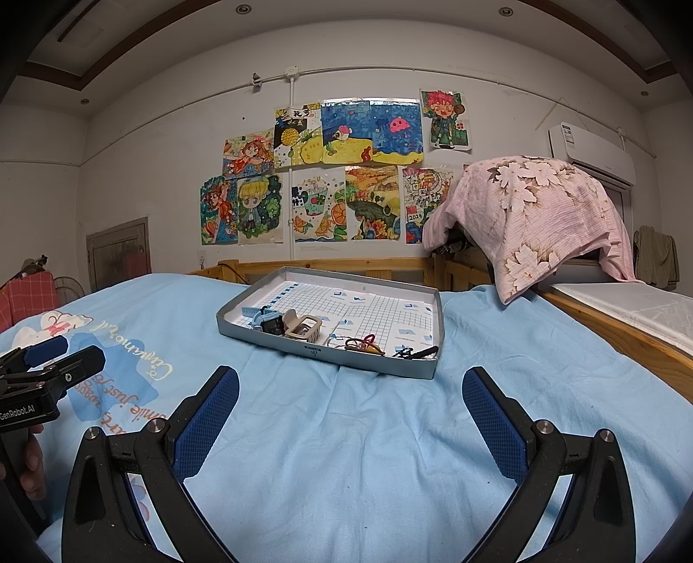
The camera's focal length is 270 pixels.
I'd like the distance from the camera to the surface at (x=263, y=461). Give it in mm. approx. 183 millimeters
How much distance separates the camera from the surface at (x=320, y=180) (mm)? approx. 1209 millimeters
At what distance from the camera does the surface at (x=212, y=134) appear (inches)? approx. 46.5 inches
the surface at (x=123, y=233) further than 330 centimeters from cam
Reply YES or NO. NO
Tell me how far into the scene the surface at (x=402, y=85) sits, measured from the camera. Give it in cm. approx. 106.5 centimeters
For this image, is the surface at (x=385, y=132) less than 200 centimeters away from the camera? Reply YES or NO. YES
